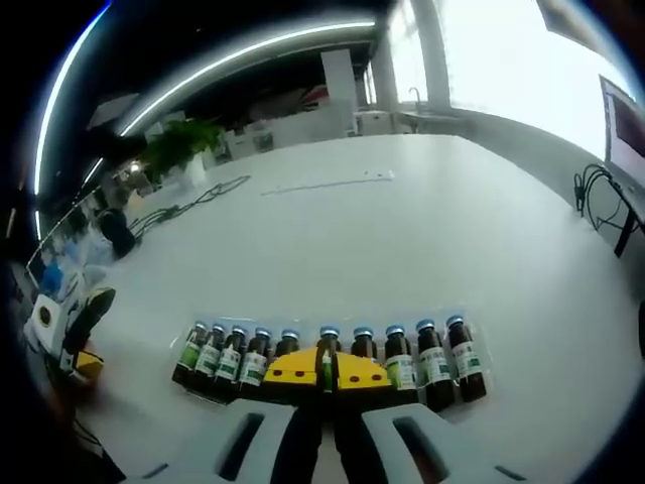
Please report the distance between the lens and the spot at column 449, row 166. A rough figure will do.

around 45 cm

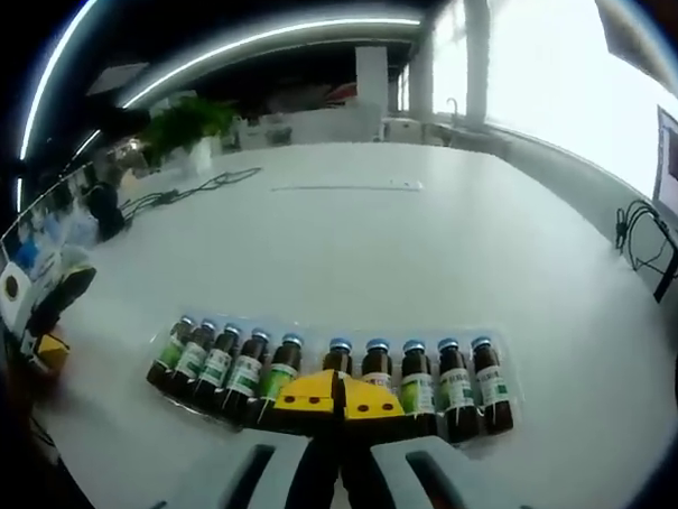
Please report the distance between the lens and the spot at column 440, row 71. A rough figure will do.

around 231 cm

